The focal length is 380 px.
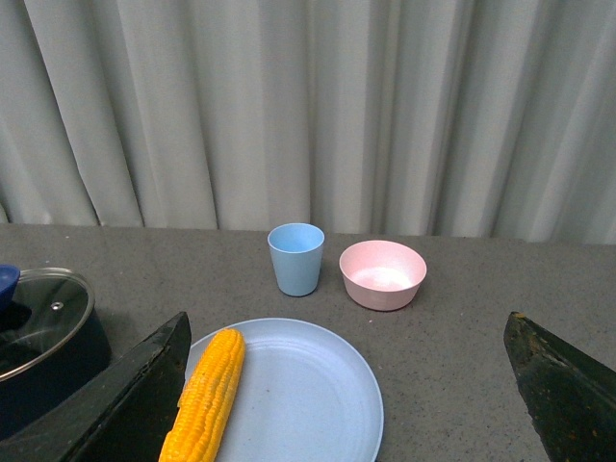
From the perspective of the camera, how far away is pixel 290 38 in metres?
0.535

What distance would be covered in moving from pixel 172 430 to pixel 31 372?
0.475ft

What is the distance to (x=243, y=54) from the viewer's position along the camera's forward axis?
0.545 m

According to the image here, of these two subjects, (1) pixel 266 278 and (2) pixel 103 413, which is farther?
(1) pixel 266 278

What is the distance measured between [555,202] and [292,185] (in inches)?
17.25

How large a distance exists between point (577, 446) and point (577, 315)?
0.529 metres

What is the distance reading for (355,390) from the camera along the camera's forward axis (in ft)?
1.283

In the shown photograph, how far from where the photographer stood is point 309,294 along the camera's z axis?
54.8 centimetres

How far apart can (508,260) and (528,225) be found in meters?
0.096

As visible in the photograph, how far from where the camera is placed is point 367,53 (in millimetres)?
541

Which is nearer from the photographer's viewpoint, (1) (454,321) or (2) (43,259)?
(1) (454,321)

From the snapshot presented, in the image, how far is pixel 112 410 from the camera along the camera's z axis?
0.218 feet

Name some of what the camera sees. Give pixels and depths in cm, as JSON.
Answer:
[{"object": "plate", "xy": [309, 395], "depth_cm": 39.6}, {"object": "corn", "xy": [207, 395], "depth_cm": 34.5}]

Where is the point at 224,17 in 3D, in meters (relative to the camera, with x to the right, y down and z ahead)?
(-0.117, -0.303, 0.529)

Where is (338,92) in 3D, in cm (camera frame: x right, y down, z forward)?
(4.5, -21.8, 58.3)

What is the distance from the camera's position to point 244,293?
1.812ft

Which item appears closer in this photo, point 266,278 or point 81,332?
point 81,332

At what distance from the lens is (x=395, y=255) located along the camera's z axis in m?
0.575
